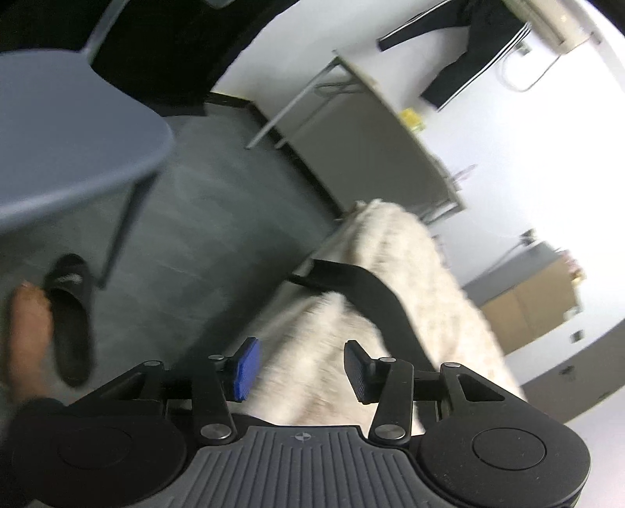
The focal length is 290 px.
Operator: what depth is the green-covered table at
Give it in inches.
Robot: Not found
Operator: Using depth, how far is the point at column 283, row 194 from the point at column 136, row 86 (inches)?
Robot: 36 inches
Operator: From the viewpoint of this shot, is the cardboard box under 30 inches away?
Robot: No
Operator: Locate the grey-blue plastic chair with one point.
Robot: column 70, row 133
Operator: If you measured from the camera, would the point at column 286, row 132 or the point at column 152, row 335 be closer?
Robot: The point at column 152, row 335
